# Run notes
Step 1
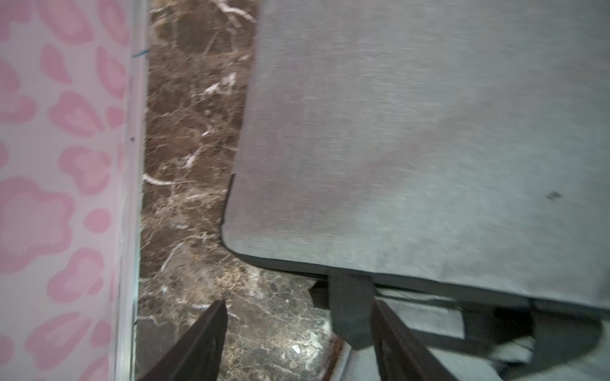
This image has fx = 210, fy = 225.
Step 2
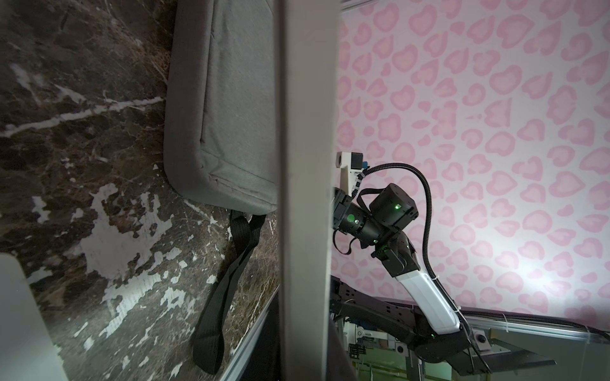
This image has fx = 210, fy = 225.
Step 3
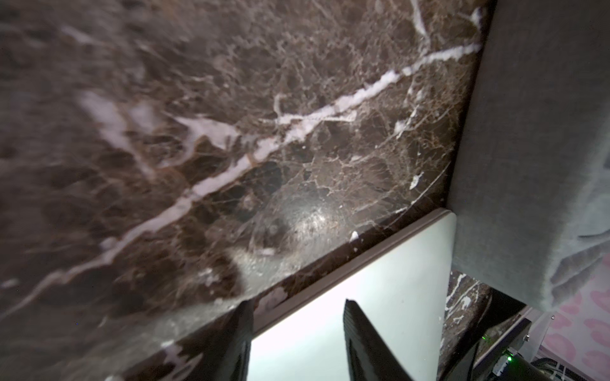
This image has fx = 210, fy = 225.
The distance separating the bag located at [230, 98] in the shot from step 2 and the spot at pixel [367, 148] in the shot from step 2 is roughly 57.7 cm.
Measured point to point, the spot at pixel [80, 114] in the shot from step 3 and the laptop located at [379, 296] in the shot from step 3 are 16.7 cm apart.
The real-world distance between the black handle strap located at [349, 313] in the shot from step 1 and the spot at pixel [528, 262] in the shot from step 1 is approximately 12.3 cm.
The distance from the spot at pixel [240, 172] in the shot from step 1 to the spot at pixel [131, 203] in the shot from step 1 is 19.6 cm.
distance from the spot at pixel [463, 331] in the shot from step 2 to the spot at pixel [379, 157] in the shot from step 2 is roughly 50.5 cm
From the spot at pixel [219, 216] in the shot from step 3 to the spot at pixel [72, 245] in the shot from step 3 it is 4.5 cm.
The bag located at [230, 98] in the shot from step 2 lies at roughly 31.1 cm from the camera.
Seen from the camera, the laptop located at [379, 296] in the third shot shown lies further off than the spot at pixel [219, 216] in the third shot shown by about 5.7 cm.
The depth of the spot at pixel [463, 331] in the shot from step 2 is 44.2 cm.
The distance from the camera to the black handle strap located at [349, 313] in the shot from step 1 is 15.8 cm.
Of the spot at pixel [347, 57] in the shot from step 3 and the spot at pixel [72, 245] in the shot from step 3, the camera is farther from the spot at pixel [347, 57] in the shot from step 3.
